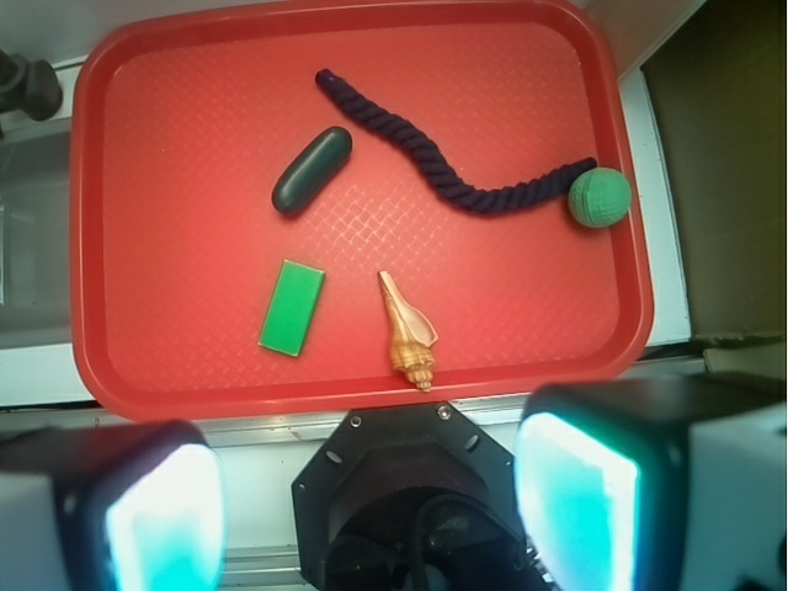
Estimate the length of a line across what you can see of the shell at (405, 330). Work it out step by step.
Real span ≈ 2.8 cm
Endpoints: (390, 333), (433, 327)
Apparent span = √((433 - 390)² + (333 - 327)²) = 43 px
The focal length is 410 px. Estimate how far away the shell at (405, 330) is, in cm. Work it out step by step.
Distance = focal length × real span / apparent span = 410 × 2.8 / 43 = 26.7 cm
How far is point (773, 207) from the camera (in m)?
0.215
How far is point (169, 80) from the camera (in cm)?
28.1
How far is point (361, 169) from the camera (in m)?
0.280
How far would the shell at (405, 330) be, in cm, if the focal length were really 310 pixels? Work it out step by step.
Distance = focal length × real span / apparent span = 310 × 2.8 / 43 = 20.2 cm
